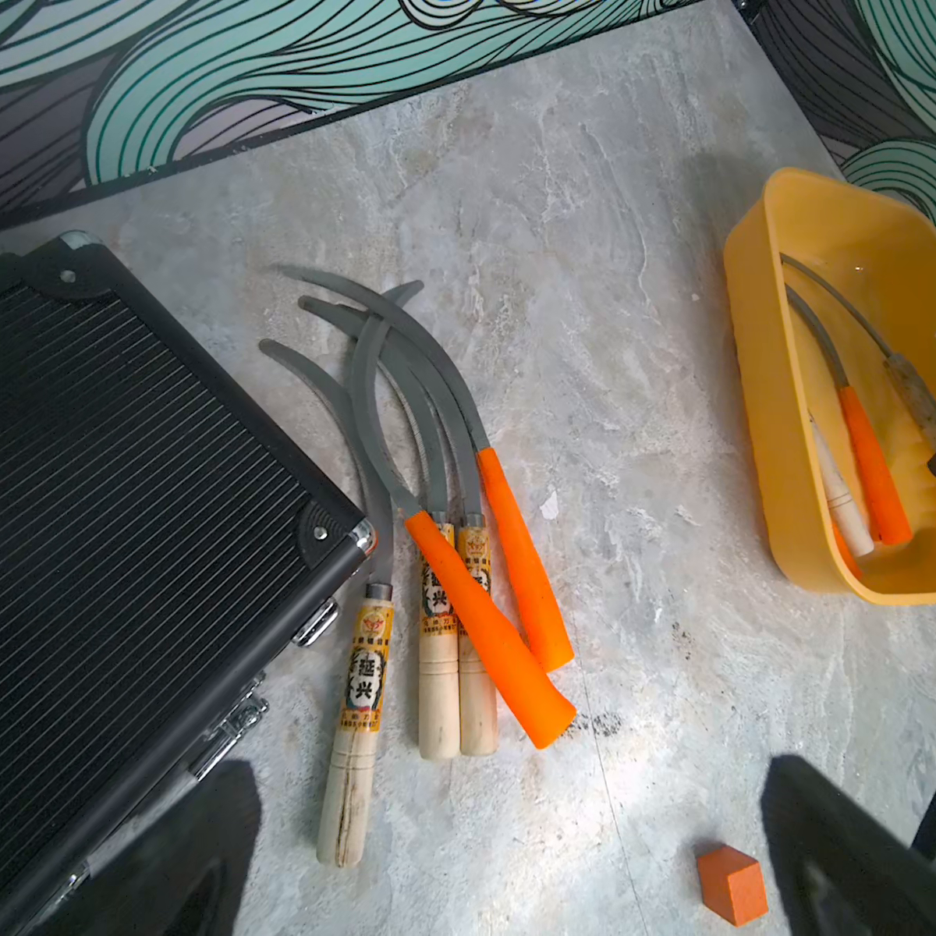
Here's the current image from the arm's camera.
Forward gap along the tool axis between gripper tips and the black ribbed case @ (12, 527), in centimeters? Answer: 12.5 cm.
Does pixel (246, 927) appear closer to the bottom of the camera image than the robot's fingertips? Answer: Yes.
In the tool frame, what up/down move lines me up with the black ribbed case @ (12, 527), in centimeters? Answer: Down: 2.9 cm.
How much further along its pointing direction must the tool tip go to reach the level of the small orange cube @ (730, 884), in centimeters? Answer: 12.9 cm.
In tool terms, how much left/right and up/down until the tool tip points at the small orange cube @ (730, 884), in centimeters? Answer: Right: 14.3 cm and down: 28.5 cm.
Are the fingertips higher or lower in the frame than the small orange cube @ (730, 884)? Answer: Higher.
